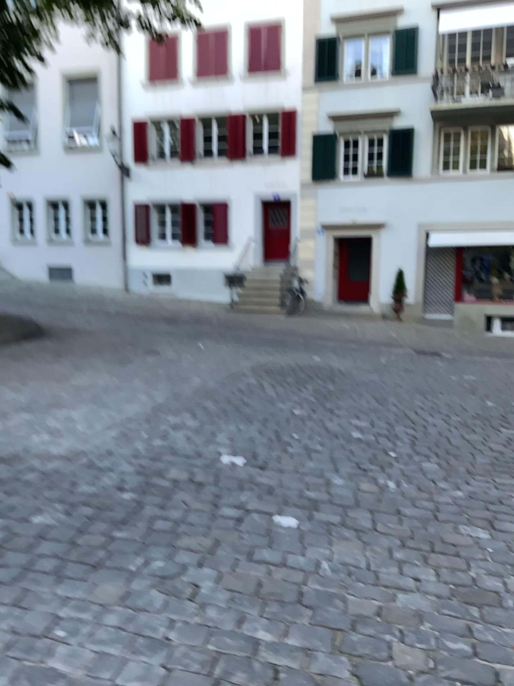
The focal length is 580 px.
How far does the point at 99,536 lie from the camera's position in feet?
8.61

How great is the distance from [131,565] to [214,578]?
0.36 meters

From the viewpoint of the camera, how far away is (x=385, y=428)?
15.7 ft

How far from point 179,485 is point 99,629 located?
4.40 feet

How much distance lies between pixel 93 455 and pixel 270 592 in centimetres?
180

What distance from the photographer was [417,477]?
12.0 feet

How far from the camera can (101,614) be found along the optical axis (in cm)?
205

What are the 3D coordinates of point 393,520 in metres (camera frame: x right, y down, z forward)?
(0.72, 0.96, 3.00)

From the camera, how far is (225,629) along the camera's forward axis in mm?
2006

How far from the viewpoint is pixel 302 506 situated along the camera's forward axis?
3.09 metres

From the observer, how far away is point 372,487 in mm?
3428

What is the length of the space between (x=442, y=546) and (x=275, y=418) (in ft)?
7.66

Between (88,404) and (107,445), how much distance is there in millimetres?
1090

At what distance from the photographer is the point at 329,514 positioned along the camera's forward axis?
3.01 metres

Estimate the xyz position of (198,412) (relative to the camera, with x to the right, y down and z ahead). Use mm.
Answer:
(-493, 658, 4906)

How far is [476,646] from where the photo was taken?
2.01 meters

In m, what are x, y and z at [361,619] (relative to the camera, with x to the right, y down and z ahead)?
(0.39, 1.05, 2.13)
